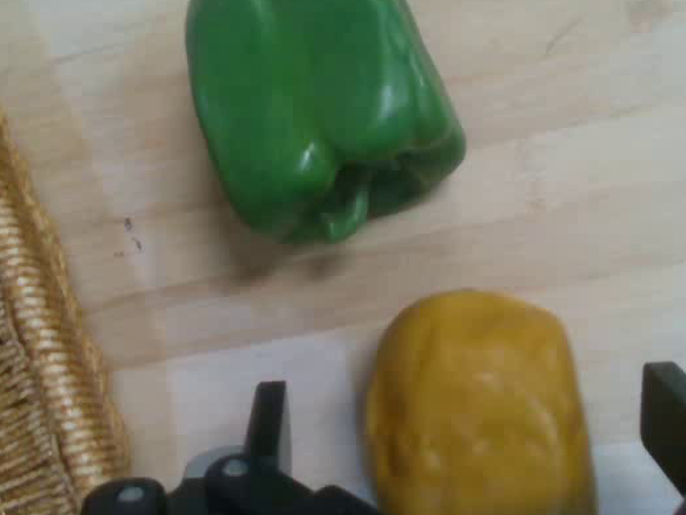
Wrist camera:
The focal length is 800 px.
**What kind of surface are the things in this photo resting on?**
They are resting on a light surface with a wood grain.

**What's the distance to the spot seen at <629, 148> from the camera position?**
The range from the camera to the spot seen at <629, 148> is 24.8 cm.

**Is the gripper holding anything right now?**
No, the gripper's fingers are apart and not holding anything.

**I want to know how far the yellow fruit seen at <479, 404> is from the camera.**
The z-distance from the camera to the yellow fruit seen at <479, 404> is 20.9 cm.

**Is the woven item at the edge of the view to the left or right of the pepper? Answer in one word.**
Left

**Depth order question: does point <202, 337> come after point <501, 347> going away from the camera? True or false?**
True

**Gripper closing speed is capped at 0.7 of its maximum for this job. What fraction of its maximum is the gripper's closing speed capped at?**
0.7 of its maximum

